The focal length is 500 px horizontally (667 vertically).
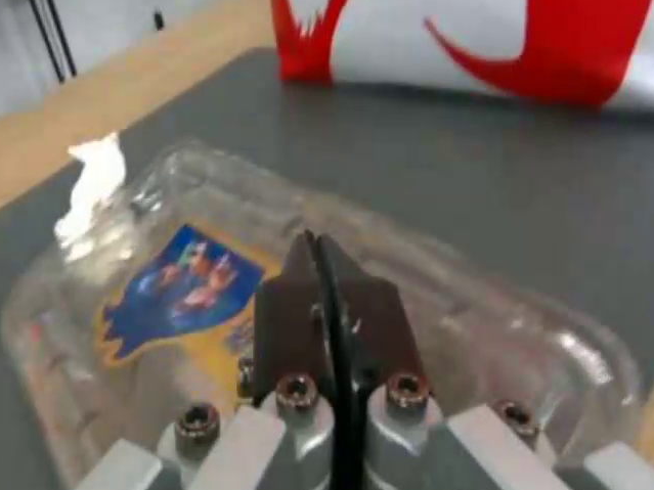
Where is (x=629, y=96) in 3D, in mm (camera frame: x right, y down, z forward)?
(142, -52, 254)

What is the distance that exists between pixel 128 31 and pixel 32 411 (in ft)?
10.938

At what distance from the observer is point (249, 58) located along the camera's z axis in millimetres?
470

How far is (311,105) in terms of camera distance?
1.176ft

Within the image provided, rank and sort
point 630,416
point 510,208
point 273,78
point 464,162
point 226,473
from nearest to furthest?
point 226,473 < point 630,416 < point 510,208 < point 464,162 < point 273,78

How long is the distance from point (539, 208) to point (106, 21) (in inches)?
131.00

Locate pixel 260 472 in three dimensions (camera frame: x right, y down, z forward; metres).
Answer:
(-0.010, 0.025, 0.073)

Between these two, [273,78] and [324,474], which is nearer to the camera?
[324,474]

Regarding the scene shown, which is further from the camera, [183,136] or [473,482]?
[183,136]

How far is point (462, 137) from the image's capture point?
0.935ft

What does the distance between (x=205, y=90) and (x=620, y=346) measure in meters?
0.358

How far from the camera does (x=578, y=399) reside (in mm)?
158

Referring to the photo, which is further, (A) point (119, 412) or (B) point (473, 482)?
(A) point (119, 412)

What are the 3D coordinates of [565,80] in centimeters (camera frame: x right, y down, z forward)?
(11.6, -6.1, 26.2)

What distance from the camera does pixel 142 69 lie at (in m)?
0.553

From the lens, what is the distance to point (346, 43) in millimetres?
325

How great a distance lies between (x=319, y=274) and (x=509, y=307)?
0.324 ft

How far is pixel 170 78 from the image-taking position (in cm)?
49.9

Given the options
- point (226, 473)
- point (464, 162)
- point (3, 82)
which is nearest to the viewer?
point (226, 473)

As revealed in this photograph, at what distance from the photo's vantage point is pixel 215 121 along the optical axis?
0.380 meters

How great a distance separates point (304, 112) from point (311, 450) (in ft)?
0.936

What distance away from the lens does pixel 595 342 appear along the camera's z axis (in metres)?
0.172
